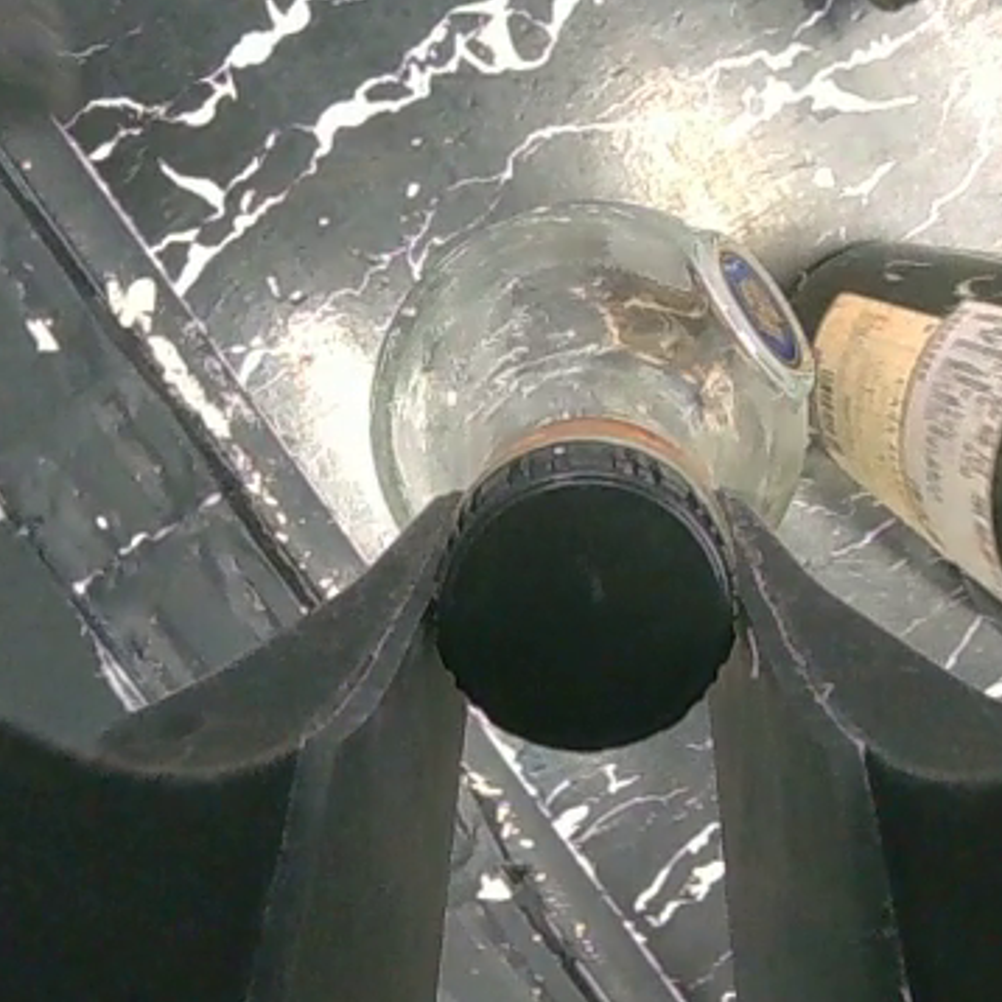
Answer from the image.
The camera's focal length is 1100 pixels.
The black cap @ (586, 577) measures 1 inch across.
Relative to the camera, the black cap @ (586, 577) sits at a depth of 4 inches.
